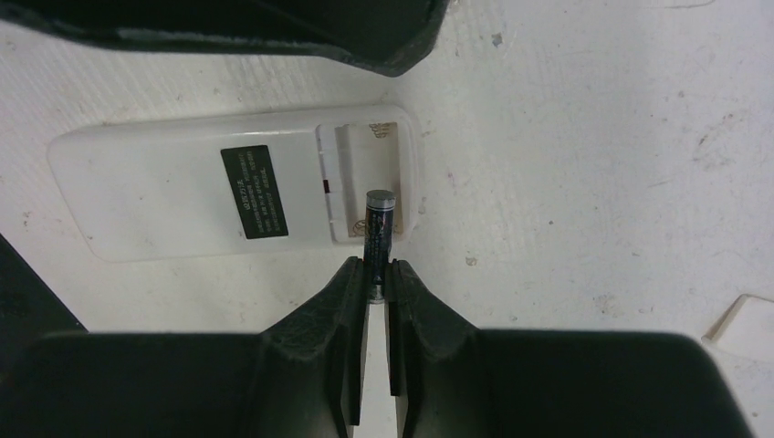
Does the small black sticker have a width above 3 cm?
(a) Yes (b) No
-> b
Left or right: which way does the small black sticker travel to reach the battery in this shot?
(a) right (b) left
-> a
